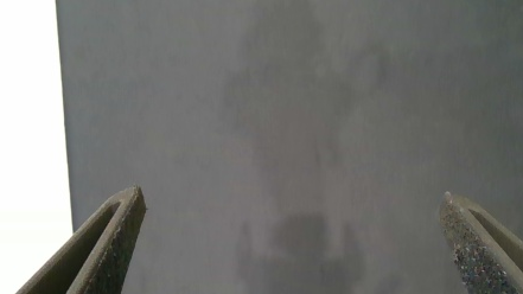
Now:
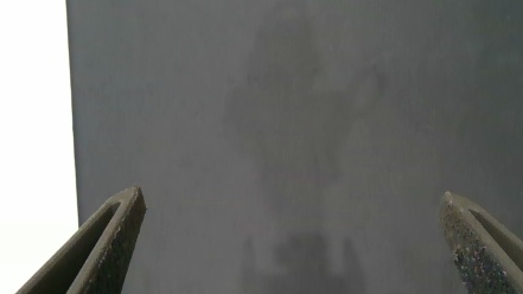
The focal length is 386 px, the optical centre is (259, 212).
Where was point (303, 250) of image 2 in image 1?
[303, 251]
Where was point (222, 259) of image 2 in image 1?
[220, 258]
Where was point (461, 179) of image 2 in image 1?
[468, 179]
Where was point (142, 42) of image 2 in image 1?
[137, 30]
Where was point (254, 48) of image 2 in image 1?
[254, 38]
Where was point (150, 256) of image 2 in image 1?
[146, 255]
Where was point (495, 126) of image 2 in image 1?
[504, 124]
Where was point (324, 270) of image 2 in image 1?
[324, 271]
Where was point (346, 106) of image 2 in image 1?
[350, 101]
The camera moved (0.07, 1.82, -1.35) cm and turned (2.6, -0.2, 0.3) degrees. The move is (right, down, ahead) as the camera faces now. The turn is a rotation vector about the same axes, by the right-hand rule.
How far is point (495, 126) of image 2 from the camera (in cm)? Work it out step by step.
Same point in image 1: (504, 124)
Lens distortion: small
With the camera's turn undone = (504, 124) rotated by (-2.6, 0.2, -0.3) degrees = (503, 141)
Disparity in y = 141 − 126 = 15 px
Pixels from centre = 141 − 212 = -71 px
Depth = (focal length × move down − pixels from centre × move ahead) ÷ disparity = (386 × 1.82 − (-71) × (-1.35)) ÷ 15 = (702.52 − 95.85) ÷ 15 = 606.67 ÷ 15 = 40.4 cm
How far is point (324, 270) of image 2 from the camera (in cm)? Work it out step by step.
Same point in image 1: (324, 271)
Lens distortion: small
With the camera's turn undone = (324, 271) rotated by (-2.6, 0.2, -0.3) degrees = (326, 289)
Disparity in y = 289 − 270 = 19 px
Pixels from centre = 289 − 212 = 77 px
Depth = (focal length × move down − pixels from centre × move ahead) ÷ disparity = (386 × 1.82 − 77 × (-1.35)) ÷ 19 = (702.52 − (-103.95)) ÷ 19 = 806.47 ÷ 19 = 42.4 cm
